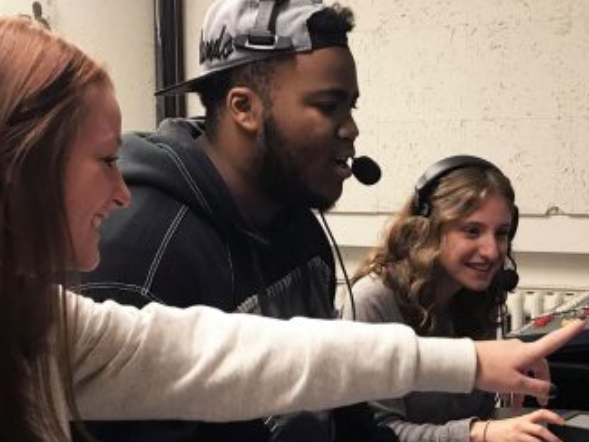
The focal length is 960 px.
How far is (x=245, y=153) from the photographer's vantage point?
4.80ft

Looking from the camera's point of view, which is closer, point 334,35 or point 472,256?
point 334,35

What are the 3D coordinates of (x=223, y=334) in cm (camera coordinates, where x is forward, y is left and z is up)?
(116, 8, -14)

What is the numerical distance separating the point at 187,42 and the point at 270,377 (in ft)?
9.27

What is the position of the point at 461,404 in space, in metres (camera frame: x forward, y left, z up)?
(1.98, -0.35, -0.39)

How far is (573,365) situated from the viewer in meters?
2.03

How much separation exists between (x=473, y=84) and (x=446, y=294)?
134 centimetres

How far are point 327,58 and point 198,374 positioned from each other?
0.56 metres

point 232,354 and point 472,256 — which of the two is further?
point 472,256

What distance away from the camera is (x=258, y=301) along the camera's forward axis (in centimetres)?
136

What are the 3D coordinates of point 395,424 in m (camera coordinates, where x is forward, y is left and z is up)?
(1.76, -0.19, -0.38)

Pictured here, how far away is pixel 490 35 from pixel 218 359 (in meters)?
2.38

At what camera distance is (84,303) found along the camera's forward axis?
1099 mm

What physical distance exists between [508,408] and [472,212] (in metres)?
0.46

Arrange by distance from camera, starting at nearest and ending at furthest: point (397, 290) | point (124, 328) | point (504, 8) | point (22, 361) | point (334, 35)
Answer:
point (22, 361)
point (124, 328)
point (334, 35)
point (397, 290)
point (504, 8)

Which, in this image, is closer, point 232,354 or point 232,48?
point 232,354

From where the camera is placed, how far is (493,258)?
207 centimetres

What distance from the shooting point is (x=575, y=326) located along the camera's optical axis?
4.09 feet

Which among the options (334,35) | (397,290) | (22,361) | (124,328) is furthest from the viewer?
(397,290)

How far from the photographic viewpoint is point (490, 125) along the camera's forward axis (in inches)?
128

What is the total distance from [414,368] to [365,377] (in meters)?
0.07

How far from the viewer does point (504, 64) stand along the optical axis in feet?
10.6

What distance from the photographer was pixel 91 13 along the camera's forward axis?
3.46m
